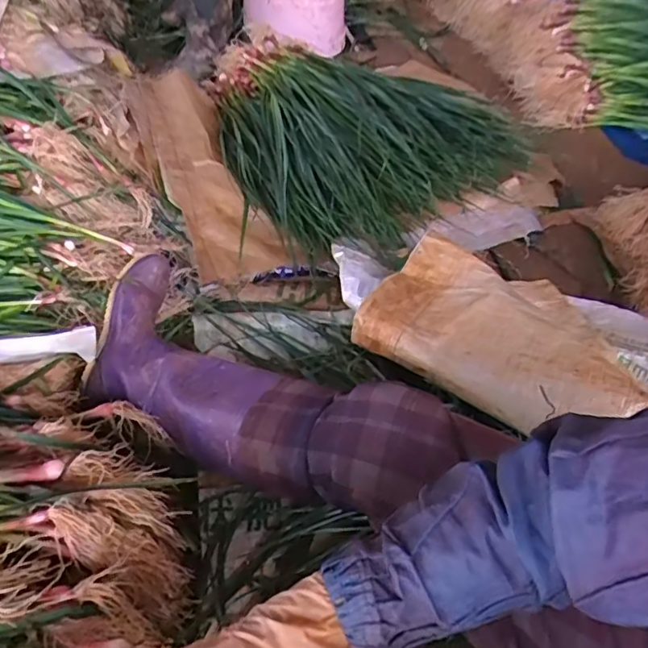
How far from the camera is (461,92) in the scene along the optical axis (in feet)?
3.987

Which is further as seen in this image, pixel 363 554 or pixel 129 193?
pixel 129 193

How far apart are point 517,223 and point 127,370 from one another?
2.516 ft

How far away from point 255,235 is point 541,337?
1.596ft

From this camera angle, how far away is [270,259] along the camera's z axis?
93.6 cm

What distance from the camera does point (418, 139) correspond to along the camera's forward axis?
3.490 feet

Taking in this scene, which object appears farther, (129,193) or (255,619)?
(129,193)

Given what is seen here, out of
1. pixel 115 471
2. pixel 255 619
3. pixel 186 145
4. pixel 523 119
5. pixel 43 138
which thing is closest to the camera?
pixel 255 619

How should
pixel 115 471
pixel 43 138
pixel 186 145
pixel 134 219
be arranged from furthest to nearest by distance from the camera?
pixel 186 145 → pixel 134 219 → pixel 43 138 → pixel 115 471

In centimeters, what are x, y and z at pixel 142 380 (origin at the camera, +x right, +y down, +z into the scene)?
(-23.3, 7.2, 71.1)

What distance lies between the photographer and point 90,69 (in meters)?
1.179

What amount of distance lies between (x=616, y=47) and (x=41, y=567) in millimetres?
1466

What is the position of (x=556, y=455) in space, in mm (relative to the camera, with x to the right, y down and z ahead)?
(139, 79, 332)

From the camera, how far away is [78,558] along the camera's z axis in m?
0.461

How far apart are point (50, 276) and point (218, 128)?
0.470 metres

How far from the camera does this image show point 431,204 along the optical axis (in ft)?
3.423

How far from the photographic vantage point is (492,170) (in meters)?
1.090

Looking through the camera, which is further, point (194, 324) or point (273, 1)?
point (273, 1)

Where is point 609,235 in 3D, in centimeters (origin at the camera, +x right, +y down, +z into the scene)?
(56.2, -17.3, 108.9)

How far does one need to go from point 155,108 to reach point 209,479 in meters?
0.727

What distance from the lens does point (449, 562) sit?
33.2cm

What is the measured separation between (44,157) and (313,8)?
86.2cm

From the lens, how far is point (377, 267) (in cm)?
92.1
